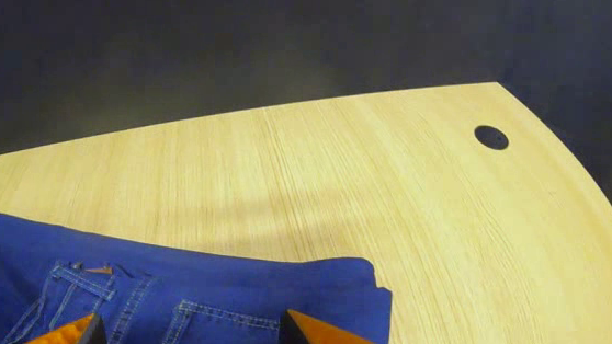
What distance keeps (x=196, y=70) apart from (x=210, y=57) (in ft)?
0.080

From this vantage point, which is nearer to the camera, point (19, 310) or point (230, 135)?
point (19, 310)

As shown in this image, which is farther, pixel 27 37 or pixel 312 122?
pixel 312 122

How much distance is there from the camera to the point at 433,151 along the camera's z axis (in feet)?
1.246

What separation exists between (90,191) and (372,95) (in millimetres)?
374

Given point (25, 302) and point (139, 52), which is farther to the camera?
point (139, 52)

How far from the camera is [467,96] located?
470 millimetres

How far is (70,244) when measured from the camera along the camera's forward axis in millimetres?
263

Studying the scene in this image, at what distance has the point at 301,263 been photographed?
0.875 ft

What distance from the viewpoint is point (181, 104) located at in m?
0.397

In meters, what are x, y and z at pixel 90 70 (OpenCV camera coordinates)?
(-0.229, -0.132, 0.319)

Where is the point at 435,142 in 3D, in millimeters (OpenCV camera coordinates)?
(155, -37, 392)

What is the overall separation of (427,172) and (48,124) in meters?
0.456

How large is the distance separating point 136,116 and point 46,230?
0.195 metres

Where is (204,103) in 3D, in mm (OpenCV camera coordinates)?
(-120, -95, 406)

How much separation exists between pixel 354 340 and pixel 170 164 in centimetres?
30.1

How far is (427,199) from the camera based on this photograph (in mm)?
329

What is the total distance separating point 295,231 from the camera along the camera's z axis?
0.985 ft

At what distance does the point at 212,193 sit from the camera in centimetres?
33.0

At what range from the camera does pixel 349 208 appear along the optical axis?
0.320 m

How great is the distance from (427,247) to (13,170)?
49.7cm
